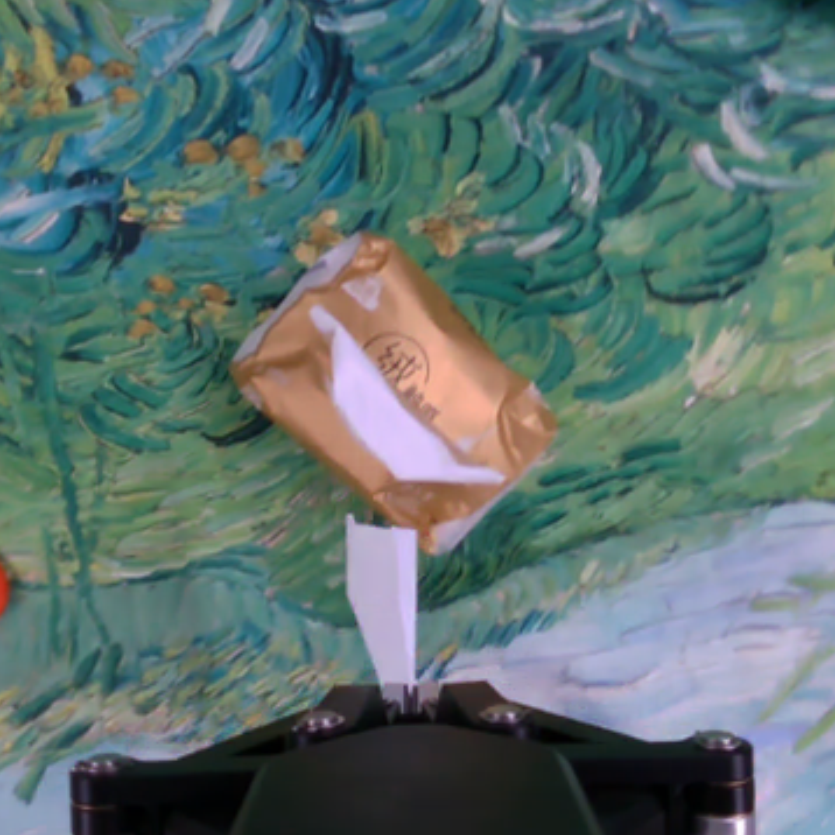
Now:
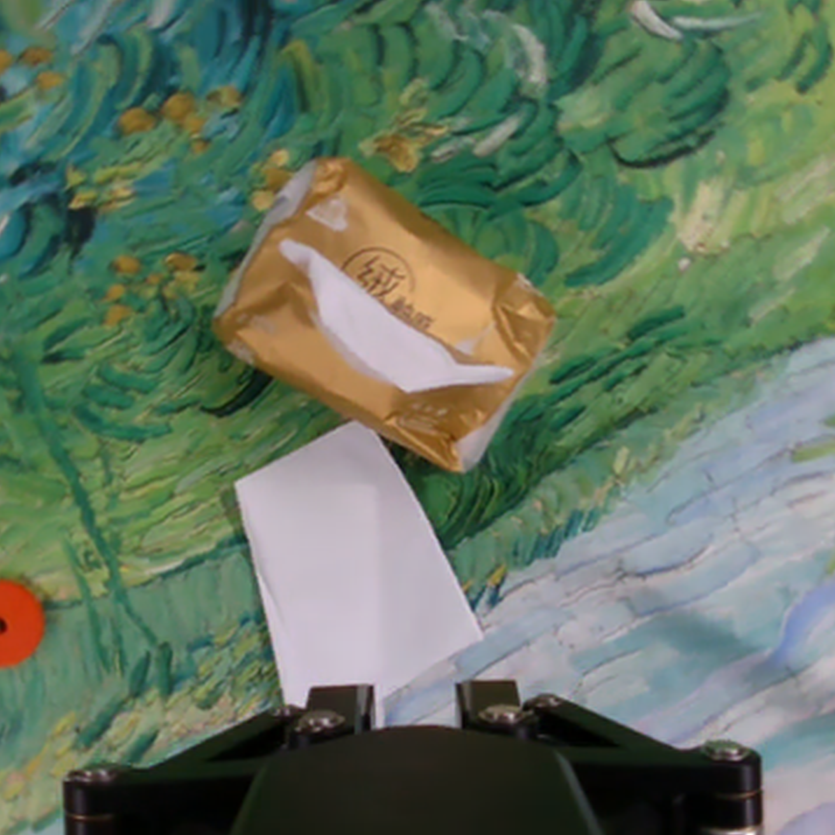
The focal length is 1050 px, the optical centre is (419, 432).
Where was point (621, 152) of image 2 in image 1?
[653, 284]
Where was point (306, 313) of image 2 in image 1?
[321, 379]
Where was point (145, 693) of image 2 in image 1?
[88, 686]
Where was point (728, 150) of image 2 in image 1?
[755, 304]
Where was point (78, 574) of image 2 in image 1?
[50, 562]
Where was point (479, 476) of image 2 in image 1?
[450, 558]
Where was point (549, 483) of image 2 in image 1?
[516, 578]
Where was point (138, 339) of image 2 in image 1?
[157, 356]
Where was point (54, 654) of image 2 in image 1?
[11, 630]
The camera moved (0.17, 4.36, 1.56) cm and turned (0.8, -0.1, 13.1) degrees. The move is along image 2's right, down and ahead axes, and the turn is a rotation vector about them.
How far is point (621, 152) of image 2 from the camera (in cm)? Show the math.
Match in image 1: (653, 284)
Lens distortion: small
Without the rotation = (653, 284) rotated by (-0.8, 0.1, -13.1) degrees = (616, 249)
Parallax in y = 249 - 152 = 97 px
Pixels from centre = 249 - 432 = -183 px
Depth = (focal length * move down - pixels from centre * move ahead) / parallax = (1050 * 4.36 - (-183) * 1.56) / 97 = (4578 - (-285.48)) / 97 = 4863.48 / 97 = 50.1 cm
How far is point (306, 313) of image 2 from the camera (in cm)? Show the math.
Match in image 1: (321, 379)
Lens distortion: small
Without the rotation = (321, 379) rotated by (-0.8, 0.1, -13.1) degrees = (315, 417)
Parallax in y = 417 - 313 = 104 px
Pixels from centre = 417 - 432 = -15 px
Depth = (focal length * move down - pixels from centre * move ahead) / parallax = (1050 * 4.36 - (-15) * 1.56) / 104 = (4578 - (-23.4)) / 104 = 4601.4 / 104 = 44.2 cm
